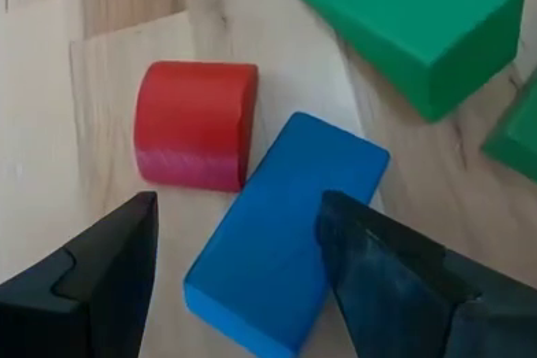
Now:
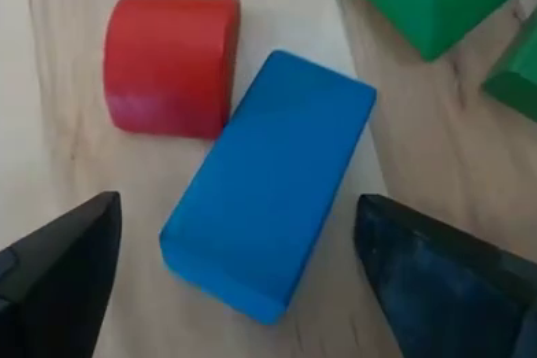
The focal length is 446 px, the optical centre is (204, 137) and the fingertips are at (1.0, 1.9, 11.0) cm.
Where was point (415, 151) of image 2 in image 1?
[420, 207]
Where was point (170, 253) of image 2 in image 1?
[193, 297]
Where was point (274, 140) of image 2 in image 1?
[289, 195]
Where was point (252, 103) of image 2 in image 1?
[274, 160]
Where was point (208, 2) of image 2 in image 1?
[229, 68]
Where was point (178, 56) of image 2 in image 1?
[202, 117]
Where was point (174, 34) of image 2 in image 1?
[198, 98]
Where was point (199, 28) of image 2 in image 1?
[220, 92]
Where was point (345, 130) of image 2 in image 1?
[359, 188]
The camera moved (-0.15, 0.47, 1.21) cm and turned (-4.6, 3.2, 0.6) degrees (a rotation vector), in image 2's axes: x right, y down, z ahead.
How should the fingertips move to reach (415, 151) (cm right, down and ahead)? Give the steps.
Match in image 1: (420, 207)
Lens distortion: small
With the camera's turn undone = (420, 207) rotated by (4.6, -3.2, -0.6) degrees = (389, 167)
Disparity in x = 389 - 415 = -26 px
Pixels from centre = 389 - 204 = 185 px
Depth = (focal length · move right - pixels from centre · move ahead) / disparity = (446 · (-0.15) - 185 · 1.21) / (-26) = (-66.9 - 223.85) / (-26) = -290.75 / (-26) = 11.2 cm
Right of the camera = (x - centre x) · depth / focal length = (415 - 204) · 11.2 / 446 = 5.3 cm
Down from the camera = (y - centre y) · depth / focal length = (151 - 137) · 11.2 / 446 = 0.4 cm
From the fingertips = (right, down, depth) - fingertips = (5.3, 0.4, 11.2) - (1.0, 1.9, 11.0) = (4.3, -1.5, 0.2) cm
If I closed now, would that point be between the fingertips? maybe
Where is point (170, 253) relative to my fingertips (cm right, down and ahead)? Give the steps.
Match in image 1: (193, 297)
Lens distortion: small
With the camera's turn undone = (193, 297) rotated by (4.6, -3.2, -0.6) degrees = (170, 258)
Disparity in y = 258 - 253 = 5 px, too small to triangulate
Depth ≈ 9.6 cm
Right of the camera = (x - centre x) · depth / focal length = (170 - 204) · 9.6 / 446 = -0.7 cm
Down from the camera = (y - centre y) · depth / focal length = (253 - 137) · 9.6 / 446 = 2.5 cm
From the fingertips = (right, down, depth) - fingertips = (-0.7, 2.5, 9.6) - (1.0, 1.9, 11.0) = (-1.7, 0.6, -1.4) cm
If I closed now, would that point be between the fingertips? yes
